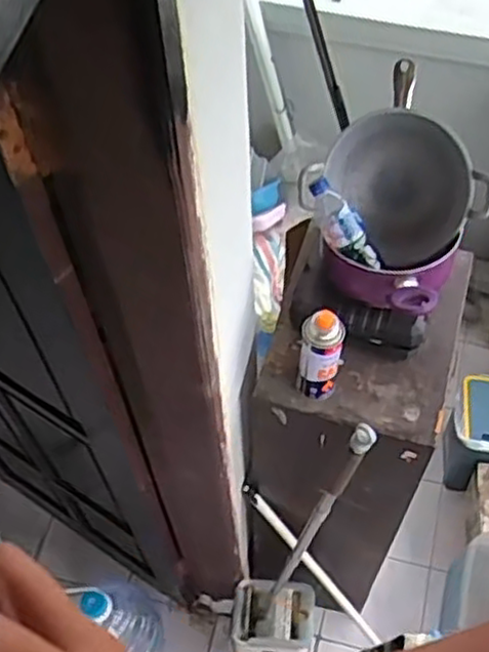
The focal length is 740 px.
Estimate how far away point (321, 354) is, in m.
1.20
